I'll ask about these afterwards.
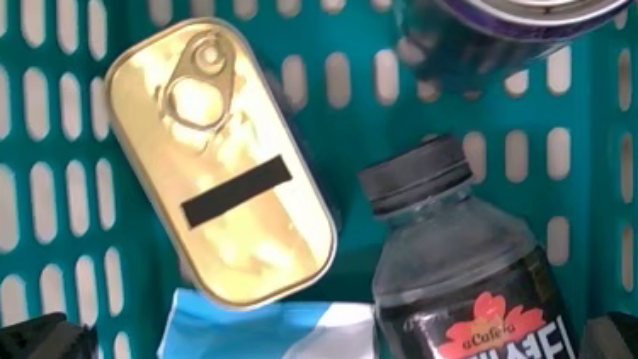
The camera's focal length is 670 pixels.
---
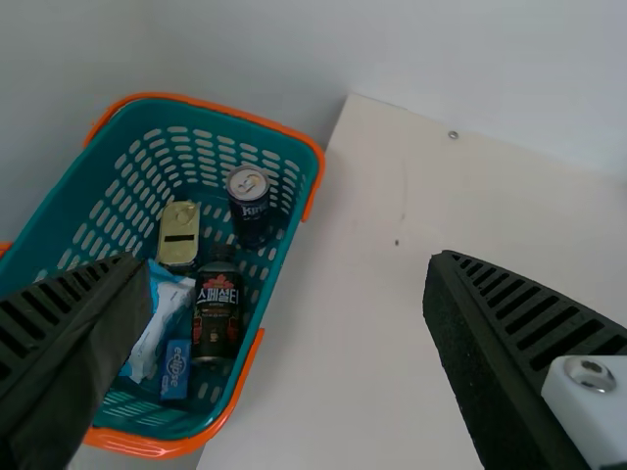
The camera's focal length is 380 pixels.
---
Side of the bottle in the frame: left.
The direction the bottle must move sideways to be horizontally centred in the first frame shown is left.
